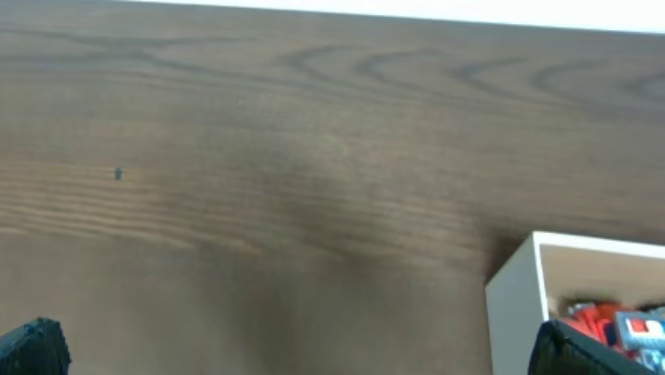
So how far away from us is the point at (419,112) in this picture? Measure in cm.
About 54.4 cm.

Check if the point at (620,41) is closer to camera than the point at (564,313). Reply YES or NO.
NO.

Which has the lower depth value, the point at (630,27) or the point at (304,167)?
The point at (304,167).

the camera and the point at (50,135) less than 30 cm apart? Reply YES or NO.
NO.

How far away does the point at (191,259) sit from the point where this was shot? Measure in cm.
About 42.5 cm.

